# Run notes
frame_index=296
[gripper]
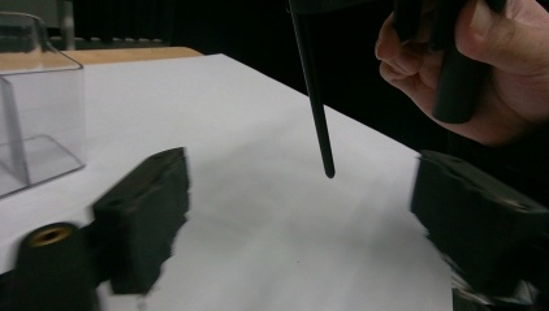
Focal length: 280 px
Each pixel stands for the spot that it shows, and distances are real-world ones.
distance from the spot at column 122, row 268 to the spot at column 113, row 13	2480 millimetres.
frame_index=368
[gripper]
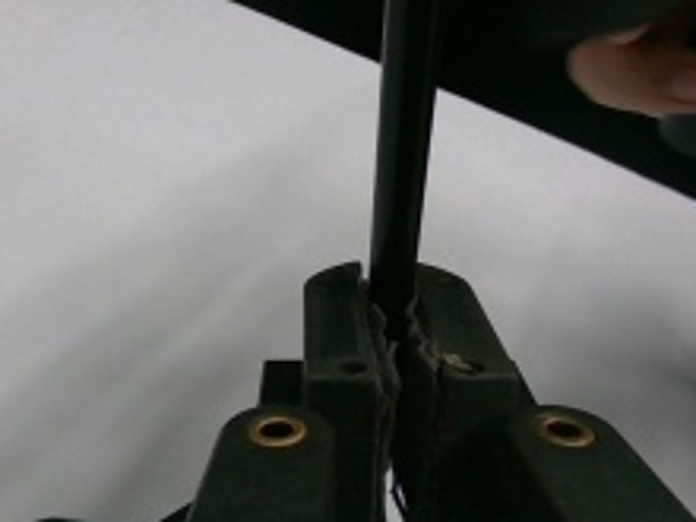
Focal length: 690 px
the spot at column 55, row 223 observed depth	268 millimetres.
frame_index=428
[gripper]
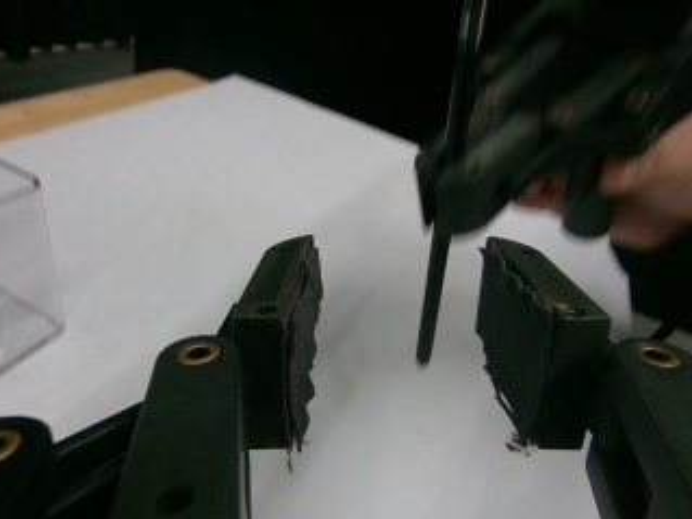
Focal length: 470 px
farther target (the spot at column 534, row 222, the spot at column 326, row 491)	The spot at column 534, row 222.
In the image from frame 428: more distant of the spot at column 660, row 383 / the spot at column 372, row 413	The spot at column 372, row 413.
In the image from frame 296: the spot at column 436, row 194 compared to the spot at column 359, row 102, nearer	The spot at column 436, row 194.
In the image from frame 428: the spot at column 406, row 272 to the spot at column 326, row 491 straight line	182 millimetres.
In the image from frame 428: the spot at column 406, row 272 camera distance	356 millimetres.
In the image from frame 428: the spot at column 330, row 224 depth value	385 millimetres.
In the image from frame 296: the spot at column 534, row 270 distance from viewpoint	63 millimetres.
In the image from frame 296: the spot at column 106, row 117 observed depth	301 millimetres.
